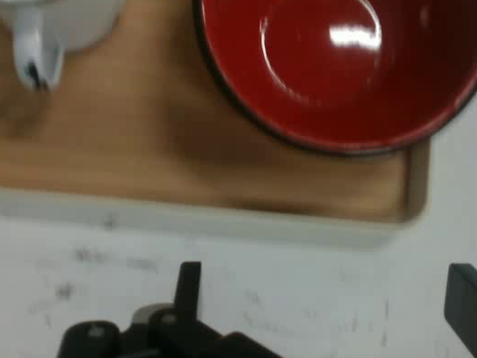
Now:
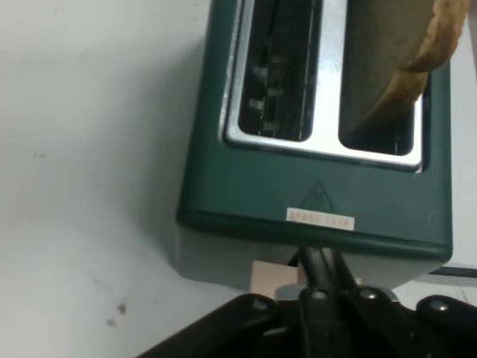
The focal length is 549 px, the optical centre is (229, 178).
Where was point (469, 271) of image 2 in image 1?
out of view
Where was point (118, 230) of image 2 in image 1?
out of view
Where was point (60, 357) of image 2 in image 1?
out of view
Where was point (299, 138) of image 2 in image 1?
out of view
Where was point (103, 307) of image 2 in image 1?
out of view
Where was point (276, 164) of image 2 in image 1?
out of view
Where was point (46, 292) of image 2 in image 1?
out of view
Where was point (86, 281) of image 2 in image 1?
out of view
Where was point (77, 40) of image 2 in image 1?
out of view
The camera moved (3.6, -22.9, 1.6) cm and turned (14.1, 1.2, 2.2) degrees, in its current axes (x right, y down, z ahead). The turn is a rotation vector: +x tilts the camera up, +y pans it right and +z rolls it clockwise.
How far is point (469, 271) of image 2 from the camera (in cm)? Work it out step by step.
Match in image 1: out of view, so can't triangulate
Depth ~ 41.2 cm
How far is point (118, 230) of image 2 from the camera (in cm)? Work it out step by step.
Match in image 1: out of view, so can't triangulate
Depth ~ 40.5 cm
